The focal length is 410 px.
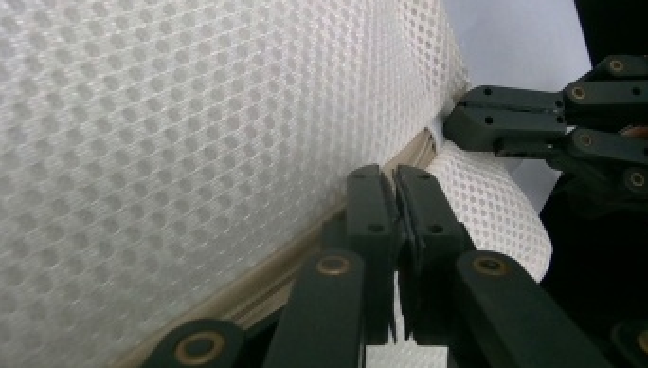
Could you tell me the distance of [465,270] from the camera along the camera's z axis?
67 millimetres

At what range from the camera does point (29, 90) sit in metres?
0.078

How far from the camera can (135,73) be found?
9.0 centimetres

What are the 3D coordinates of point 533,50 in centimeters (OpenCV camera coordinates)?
(13.4, -8.6, 25.3)

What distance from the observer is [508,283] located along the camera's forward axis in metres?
0.063

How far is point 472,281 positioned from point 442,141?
0.109 m

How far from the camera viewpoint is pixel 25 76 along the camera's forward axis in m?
0.078

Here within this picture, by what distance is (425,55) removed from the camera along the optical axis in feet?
0.521

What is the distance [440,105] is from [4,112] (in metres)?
0.138

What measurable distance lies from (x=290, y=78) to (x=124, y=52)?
4.2 cm

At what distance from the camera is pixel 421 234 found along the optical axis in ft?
0.247

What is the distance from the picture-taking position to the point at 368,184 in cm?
9.4

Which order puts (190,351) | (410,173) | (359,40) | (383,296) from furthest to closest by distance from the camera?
(359,40) > (410,173) > (383,296) > (190,351)

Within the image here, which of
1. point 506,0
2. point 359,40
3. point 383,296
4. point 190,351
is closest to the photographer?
point 190,351

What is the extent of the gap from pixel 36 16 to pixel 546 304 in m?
0.102

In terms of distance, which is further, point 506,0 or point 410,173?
point 506,0

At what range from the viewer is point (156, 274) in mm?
91

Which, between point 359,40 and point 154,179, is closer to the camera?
point 154,179

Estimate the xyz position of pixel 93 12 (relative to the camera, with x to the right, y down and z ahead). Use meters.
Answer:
(-0.047, -0.035, 0.086)

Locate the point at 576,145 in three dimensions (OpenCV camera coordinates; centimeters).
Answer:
(9.2, -1.4, 14.4)

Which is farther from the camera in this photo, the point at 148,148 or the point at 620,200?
the point at 620,200

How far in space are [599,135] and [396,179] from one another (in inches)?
3.77

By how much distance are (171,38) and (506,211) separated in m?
0.138
